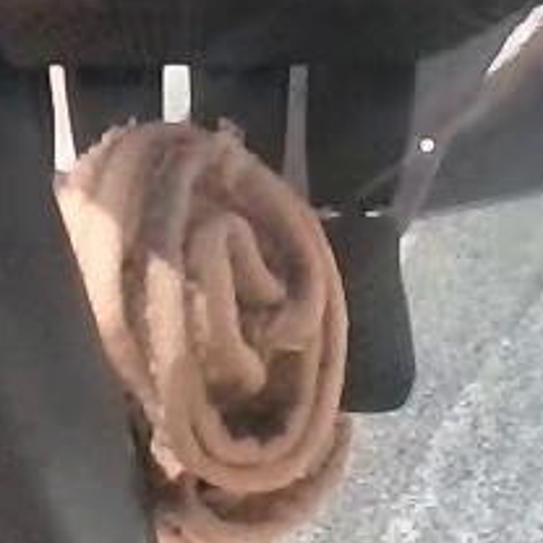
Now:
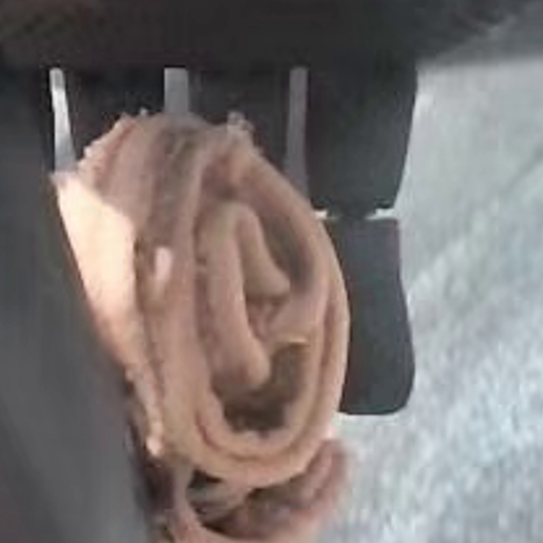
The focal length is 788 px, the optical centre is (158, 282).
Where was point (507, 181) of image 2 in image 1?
[514, 315]
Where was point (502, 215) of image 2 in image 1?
[516, 351]
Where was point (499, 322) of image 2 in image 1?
[540, 465]
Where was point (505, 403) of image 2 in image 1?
out of view
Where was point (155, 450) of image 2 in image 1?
moved
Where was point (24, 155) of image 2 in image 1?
on the gripper
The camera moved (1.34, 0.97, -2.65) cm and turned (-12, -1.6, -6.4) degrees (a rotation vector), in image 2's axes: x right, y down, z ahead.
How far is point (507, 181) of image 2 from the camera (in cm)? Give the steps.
In image 1: (514, 315)
Lens distortion: small
Without the rotation = (514, 315) rotated by (12, 1.6, 6.4) degrees = (547, 190)
Shift in x = 547 - 507 = 40 px
Pixels from centre = 547 - 158 = 389 px
Depth = (focal length × move right - pixels from centre × move ahead) / shift = (788 × 1.34 - 389 × (-2.65)) / 40 = (1055.92 - (-1030.85)) / 40 = 2086.77 / 40 = 52.2 cm
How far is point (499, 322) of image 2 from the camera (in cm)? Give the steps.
In image 1: (540, 465)
Lens distortion: small
Without the rotation = (540, 465) rotated by (12, 1.6, 6.4) degrees = (542, 340)
Shift in x = 542 - 499 = 43 px
Pixels from centre = 542 - 158 = 384 px
Depth = (focal length × move right - pixels from centre × move ahead) / shift = (788 × 1.34 - 384 × (-2.65)) / 43 = (1055.92 - (-1017.6)) / 43 = 2073.52 / 43 = 48.2 cm
